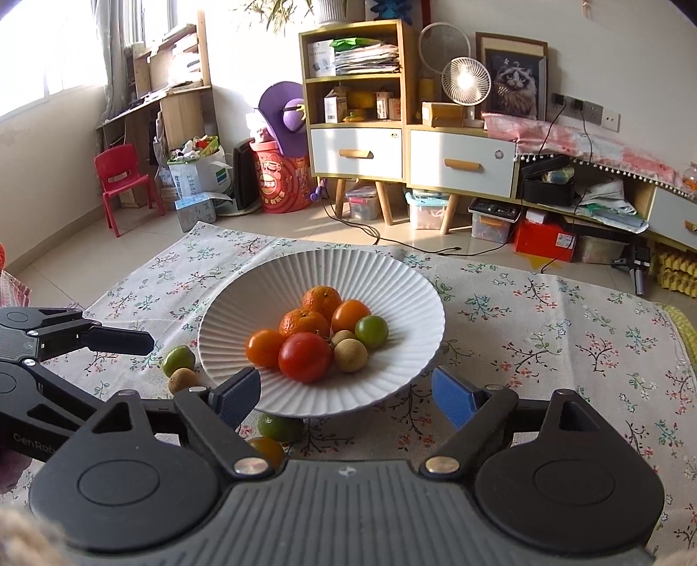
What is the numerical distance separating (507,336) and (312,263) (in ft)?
0.700

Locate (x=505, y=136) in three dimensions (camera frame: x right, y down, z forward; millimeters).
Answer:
(505, -504, 842)

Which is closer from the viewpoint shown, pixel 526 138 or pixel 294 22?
pixel 526 138

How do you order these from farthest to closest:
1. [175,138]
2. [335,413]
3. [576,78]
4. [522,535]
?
[175,138] → [576,78] → [335,413] → [522,535]

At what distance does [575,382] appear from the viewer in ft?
0.721

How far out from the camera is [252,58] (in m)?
1.262

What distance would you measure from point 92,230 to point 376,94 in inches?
77.13

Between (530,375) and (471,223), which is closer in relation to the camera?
(530,375)

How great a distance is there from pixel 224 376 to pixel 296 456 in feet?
0.255

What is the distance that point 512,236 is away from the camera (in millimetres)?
1087

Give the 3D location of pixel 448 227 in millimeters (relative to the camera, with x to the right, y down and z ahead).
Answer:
(385, -255, 1152)

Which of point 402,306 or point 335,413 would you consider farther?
point 402,306

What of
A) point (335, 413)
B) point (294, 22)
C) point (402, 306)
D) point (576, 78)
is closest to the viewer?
point (335, 413)

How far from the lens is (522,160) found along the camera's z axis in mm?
858

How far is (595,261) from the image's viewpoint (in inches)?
36.66

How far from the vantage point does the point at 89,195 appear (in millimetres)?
1746

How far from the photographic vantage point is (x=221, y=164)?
1416 millimetres

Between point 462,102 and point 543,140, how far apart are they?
32.0 centimetres

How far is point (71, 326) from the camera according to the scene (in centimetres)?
16.0

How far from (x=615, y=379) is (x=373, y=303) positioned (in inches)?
9.86

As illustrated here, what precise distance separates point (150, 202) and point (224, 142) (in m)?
0.644

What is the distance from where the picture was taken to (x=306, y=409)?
0.637 ft

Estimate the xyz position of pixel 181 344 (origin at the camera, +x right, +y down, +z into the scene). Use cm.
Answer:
(-16.9, 4.9, 30.2)
